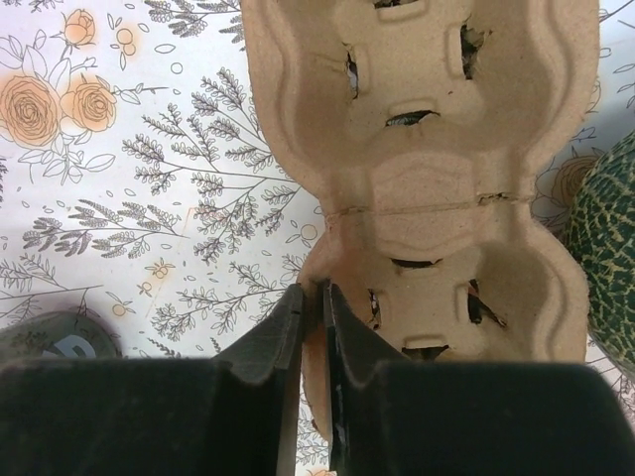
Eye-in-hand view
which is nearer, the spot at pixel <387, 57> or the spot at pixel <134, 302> The spot at pixel <387, 57>
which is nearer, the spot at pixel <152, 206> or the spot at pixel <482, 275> The spot at pixel <482, 275>
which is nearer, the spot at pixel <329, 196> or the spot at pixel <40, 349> The spot at pixel <329, 196>
